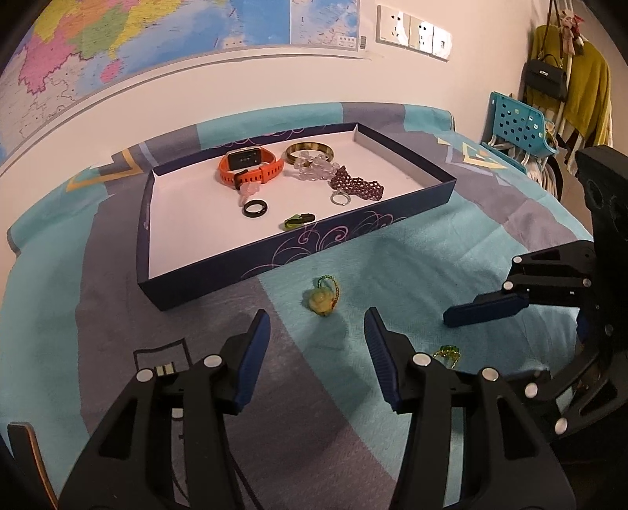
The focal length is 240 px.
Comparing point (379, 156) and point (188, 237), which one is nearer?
point (188, 237)

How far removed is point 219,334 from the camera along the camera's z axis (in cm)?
13.6

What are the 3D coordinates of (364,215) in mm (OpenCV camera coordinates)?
(37, -28, 181)

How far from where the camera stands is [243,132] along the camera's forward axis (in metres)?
0.330

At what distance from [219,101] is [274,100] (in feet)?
0.301

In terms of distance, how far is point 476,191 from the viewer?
27.0cm

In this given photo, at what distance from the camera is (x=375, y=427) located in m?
0.101

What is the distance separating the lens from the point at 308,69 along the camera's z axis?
1.057ft

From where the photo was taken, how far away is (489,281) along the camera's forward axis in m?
0.168

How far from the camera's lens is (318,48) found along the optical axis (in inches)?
11.81

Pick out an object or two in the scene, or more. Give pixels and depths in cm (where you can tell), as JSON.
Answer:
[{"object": "teal basket", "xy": [517, 125]}, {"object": "orange watch", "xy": [251, 167]}, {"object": "gold bangle", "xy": [309, 151]}, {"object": "black ring", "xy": [256, 207]}, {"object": "dark blue tray", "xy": [353, 232], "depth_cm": 18.8}, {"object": "yellow-green pendant", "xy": [322, 300], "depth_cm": 14.8}]

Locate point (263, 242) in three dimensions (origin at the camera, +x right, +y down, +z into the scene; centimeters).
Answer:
(-3.3, -0.7, 14.7)

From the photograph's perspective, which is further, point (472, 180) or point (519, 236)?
point (472, 180)

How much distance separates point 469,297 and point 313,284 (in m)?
0.122

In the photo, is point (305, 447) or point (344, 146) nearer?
point (305, 447)

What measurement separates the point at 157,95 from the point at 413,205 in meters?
0.371

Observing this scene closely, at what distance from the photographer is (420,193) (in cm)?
19.9

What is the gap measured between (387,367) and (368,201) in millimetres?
183
